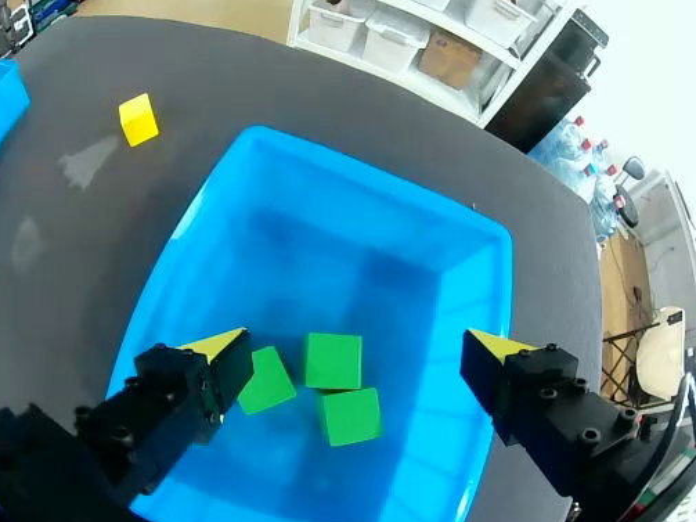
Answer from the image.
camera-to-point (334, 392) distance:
0.152 meters
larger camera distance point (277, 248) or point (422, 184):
point (422, 184)
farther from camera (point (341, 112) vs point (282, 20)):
point (282, 20)
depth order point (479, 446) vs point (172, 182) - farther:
point (172, 182)
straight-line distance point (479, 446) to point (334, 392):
0.083 meters
